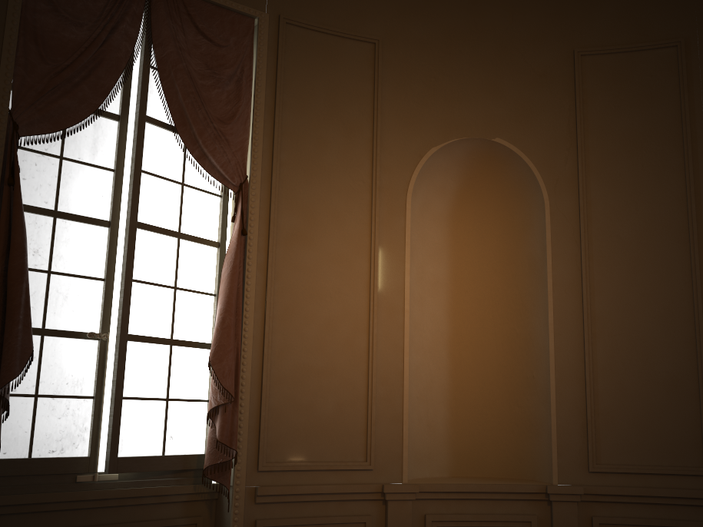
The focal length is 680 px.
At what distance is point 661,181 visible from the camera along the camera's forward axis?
4.35 meters

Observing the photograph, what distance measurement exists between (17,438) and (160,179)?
1.56 metres

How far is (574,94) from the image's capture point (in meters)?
4.62

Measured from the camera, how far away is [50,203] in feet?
12.0

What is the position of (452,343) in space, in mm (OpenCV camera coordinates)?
(705, 557, 4727)

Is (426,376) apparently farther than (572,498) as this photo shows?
Yes

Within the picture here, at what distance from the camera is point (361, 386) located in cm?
412

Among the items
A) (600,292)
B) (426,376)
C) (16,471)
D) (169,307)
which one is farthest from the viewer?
(426,376)

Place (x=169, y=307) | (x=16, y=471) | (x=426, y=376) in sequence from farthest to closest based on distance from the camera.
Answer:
(x=426, y=376) → (x=169, y=307) → (x=16, y=471)

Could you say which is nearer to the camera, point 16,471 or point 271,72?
point 16,471

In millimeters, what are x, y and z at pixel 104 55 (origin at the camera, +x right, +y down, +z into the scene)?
(-1300, -1092, 3717)

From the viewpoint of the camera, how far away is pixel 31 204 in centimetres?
360

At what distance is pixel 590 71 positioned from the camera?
4.63 m

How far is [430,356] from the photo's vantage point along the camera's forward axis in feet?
15.2

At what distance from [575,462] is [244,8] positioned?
347cm

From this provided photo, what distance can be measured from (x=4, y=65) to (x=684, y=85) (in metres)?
3.96

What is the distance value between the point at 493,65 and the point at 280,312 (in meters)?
2.26

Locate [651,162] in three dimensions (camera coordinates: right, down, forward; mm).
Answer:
(1957, -660, 4394)

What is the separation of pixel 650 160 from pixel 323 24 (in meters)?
2.32

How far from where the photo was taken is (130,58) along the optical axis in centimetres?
388

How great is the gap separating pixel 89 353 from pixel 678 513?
137 inches

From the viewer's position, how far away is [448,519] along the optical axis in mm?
4011
